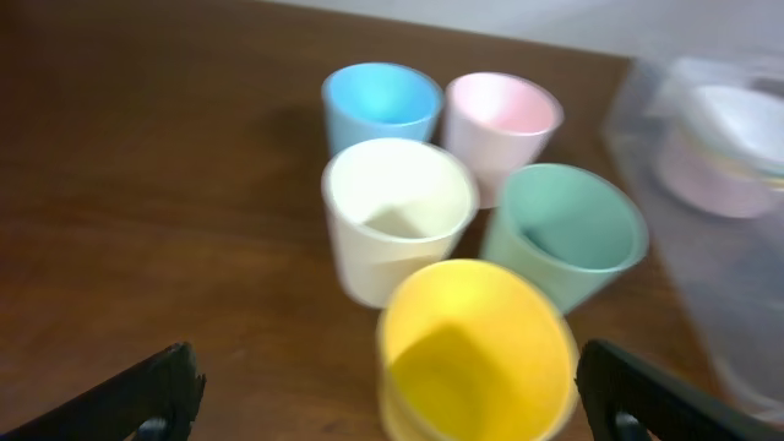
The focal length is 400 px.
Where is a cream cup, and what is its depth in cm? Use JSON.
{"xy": [398, 213], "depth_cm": 26.0}
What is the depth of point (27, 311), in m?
0.224
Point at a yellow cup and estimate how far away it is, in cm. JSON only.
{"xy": [477, 349], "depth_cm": 20.9}
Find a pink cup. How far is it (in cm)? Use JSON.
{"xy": [501, 116], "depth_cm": 31.1}
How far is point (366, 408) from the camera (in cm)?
21.1
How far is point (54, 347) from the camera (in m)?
0.213
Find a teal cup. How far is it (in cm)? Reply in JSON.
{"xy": [566, 233], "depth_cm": 25.6}
